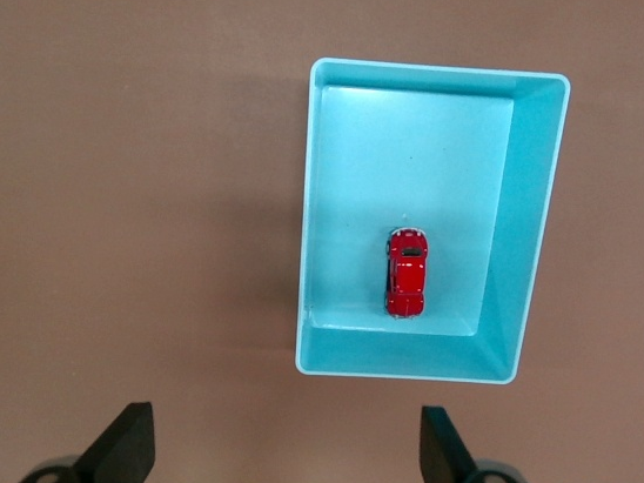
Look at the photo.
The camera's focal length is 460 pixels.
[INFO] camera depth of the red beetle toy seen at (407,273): 52.6 centimeters
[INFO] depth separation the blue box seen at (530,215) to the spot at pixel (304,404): 13.7 centimeters
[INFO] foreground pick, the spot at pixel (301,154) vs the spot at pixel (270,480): The spot at pixel (301,154)
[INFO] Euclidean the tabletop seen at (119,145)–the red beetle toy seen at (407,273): 37.0 centimeters
